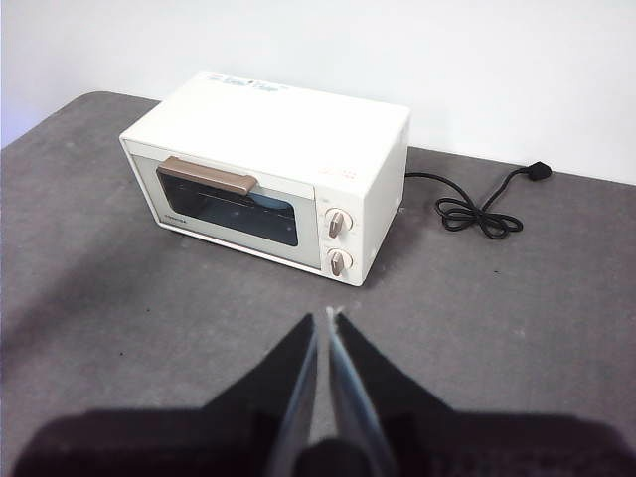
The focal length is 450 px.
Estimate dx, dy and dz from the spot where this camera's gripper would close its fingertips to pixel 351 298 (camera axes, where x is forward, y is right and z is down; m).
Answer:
(0.528, 0.037, 0.065)

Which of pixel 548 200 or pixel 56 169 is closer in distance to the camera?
pixel 548 200

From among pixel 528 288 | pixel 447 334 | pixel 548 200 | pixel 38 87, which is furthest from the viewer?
pixel 38 87

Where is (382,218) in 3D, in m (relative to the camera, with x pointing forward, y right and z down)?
(0.644, 0.081, -0.027)

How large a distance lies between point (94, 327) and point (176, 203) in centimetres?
21.0

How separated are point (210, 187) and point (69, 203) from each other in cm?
36.8

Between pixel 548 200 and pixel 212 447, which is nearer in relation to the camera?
pixel 212 447

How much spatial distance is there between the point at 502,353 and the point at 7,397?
0.639 m

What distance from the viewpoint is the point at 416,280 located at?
0.682 m

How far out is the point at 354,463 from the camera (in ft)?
0.299

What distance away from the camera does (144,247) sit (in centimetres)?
74.0

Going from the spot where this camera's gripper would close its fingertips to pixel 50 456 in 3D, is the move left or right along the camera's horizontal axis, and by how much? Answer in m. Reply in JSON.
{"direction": "left", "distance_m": 0.032}

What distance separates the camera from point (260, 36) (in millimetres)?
859

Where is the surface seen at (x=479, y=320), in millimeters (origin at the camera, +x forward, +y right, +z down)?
(631, 215, 117)

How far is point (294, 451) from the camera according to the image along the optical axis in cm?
8.9

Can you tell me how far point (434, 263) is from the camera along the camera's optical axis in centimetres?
70.3

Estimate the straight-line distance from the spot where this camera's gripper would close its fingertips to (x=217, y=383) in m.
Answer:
0.490

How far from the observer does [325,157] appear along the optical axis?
0.563m

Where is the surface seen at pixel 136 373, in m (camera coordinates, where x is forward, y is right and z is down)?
(0.586, -0.247, 0.177)

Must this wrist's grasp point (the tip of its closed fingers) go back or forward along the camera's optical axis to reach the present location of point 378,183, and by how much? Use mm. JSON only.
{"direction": "forward", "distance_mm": 425}

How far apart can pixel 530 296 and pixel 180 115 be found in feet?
1.872

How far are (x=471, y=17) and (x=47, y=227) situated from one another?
0.786 m

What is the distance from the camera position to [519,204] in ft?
2.605

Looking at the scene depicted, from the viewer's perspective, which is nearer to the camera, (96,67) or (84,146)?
(84,146)

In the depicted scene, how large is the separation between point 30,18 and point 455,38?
95.4cm

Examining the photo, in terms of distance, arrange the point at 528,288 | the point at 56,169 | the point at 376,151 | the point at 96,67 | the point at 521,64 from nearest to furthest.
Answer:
the point at 376,151, the point at 528,288, the point at 521,64, the point at 56,169, the point at 96,67

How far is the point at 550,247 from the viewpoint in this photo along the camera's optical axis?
2.360 ft
